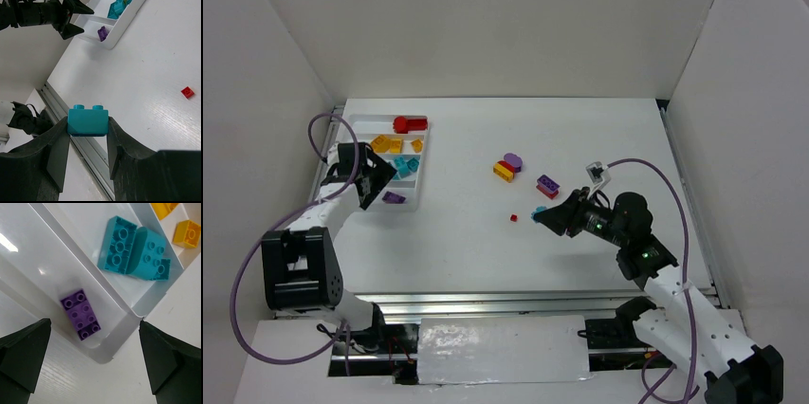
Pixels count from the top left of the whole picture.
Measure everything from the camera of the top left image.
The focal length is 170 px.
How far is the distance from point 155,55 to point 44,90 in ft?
1.780

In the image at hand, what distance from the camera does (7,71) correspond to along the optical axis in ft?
2.328

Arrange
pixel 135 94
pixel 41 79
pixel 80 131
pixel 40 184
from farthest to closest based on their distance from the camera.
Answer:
pixel 41 79
pixel 135 94
pixel 80 131
pixel 40 184

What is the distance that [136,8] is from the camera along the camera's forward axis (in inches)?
19.49

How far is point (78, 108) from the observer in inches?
5.26

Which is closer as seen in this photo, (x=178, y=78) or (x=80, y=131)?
(x=80, y=131)

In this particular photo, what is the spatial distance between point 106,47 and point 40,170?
49.8 centimetres

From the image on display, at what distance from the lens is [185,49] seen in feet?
1.173

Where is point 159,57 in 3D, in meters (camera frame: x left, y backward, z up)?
(-0.141, -0.393, 0.102)

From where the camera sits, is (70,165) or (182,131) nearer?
(182,131)

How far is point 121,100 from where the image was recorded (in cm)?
42.5

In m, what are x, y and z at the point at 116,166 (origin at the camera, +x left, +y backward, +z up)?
(-0.007, -0.079, -0.032)

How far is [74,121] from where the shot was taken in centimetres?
12.6

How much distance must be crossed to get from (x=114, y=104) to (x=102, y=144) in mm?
108

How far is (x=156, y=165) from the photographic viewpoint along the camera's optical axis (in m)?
0.037

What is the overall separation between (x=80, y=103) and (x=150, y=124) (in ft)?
0.829

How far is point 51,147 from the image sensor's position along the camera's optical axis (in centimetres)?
8.0

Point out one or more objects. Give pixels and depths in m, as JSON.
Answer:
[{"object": "teal brick", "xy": [88, 121], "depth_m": 0.126}]
